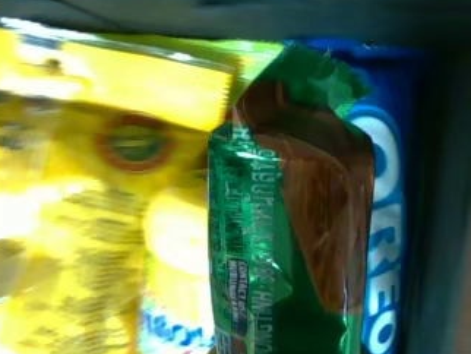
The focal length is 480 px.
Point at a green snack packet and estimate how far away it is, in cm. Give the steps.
Location: (284, 268)
Edge pixels: (209, 258), (366, 258)
Apparent size = 366 - 209 = 157 px
Physical size ≈ 2.2 cm
Distance = focal length * physical size / apparent size = 480 * 2.2 / 157 = 6.7 cm
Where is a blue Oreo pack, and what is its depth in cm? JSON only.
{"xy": [391, 224], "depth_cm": 16.3}
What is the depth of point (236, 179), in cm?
6.2
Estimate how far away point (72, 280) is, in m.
0.160
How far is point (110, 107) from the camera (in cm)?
17.3
